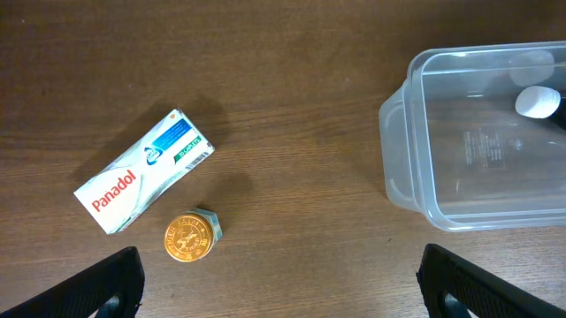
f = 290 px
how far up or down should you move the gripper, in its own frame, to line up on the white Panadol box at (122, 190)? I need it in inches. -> 2.5 in down
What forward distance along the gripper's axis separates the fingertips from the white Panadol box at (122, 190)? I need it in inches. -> 5.7 in
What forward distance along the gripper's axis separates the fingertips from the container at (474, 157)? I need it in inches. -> 8.0 in
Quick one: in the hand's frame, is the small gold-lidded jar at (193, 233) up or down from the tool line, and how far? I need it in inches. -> 3.4 in down
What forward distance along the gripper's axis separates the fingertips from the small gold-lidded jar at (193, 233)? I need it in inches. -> 4.4 in
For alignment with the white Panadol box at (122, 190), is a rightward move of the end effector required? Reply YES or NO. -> NO
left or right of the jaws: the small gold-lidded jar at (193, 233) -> left
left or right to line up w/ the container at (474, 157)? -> right
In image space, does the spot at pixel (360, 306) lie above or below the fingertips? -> below
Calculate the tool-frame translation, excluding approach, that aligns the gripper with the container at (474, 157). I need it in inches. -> 8.0 in right, then 2.4 in down
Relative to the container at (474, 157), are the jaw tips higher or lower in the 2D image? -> lower
